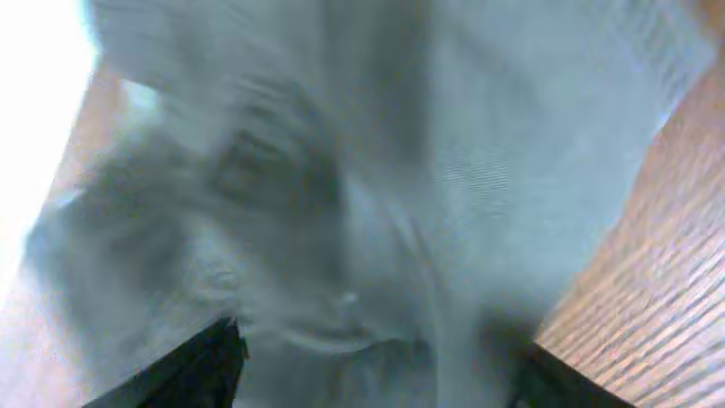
<question>the depth at the surface at (231, 377)? In cm, please. Format: JSON</question>
<answer>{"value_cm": 8.9}</answer>
<question>Depth-wise, which is further back, the surface at (681, 226) or the surface at (168, 373)? Format: JSON</question>
<answer>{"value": "surface at (681, 226)"}</answer>
<question>How much is the distance from the surface at (231, 377) to the surface at (681, 226)? In cm, please. Format: JSON</question>
<answer>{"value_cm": 14.0}</answer>
<question>How far apart are the surface at (646, 348) and the surface at (168, 373) in real space, point to point? In cm, please. Format: JSON</question>
<answer>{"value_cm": 14.5}</answer>
<question>ok so the surface at (646, 348) and the surface at (552, 362), which one is further away from the camera in this shot
Format: JSON</question>
<answer>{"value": "surface at (646, 348)"}</answer>
<question>Check whether the distance from the camera to the surface at (194, 389) is below 4 cm. Format: JSON</question>
<answer>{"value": false}</answer>
<question>What's the depth of the surface at (622, 271) in this frame? In cm, please. Format: JSON</question>
<answer>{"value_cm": 12.4}</answer>
<question>Estimate, in the real 3D scene, the distance from the surface at (622, 271) to the surface at (194, 389). In cm, please. Format: JSON</question>
<answer>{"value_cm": 13.4}</answer>
